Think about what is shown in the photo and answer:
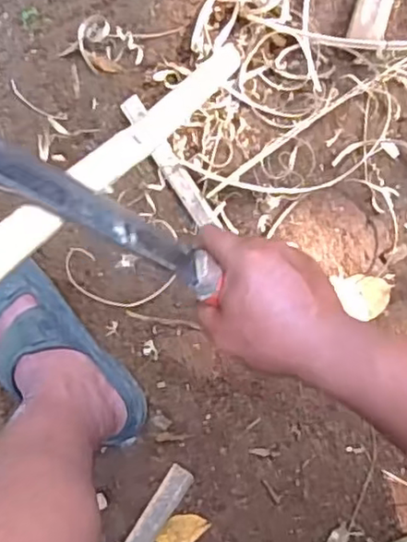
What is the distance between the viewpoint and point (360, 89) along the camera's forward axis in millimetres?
678

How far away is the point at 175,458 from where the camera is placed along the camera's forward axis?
0.740 meters

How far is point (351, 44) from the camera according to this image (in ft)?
2.148

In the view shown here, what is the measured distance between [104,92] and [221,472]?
459mm

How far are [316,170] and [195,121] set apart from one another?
14.6 cm

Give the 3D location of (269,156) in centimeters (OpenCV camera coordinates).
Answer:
(7.2, -12.4, 68.5)

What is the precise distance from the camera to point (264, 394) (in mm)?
720

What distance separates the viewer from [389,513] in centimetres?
69.1

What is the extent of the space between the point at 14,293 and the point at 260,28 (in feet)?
1.301

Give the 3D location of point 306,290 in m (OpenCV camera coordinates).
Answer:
(0.070, 0.014, 0.424)

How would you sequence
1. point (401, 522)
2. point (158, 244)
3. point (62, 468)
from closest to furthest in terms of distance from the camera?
point (158, 244) < point (62, 468) < point (401, 522)

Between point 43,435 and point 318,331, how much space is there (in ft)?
0.939

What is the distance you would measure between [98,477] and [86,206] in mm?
461

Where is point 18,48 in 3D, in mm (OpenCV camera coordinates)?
(-217, -263, 764)

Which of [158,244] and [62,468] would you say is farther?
[62,468]

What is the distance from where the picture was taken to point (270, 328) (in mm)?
419

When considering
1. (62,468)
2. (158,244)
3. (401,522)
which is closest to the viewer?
(158,244)

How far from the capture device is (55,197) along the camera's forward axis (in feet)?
1.268

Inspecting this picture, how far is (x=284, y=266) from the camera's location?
424 mm

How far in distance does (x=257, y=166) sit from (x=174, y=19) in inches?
7.69

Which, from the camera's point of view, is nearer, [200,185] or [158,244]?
[158,244]

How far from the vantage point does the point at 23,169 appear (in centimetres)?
38.6

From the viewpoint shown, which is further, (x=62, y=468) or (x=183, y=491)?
(x=183, y=491)
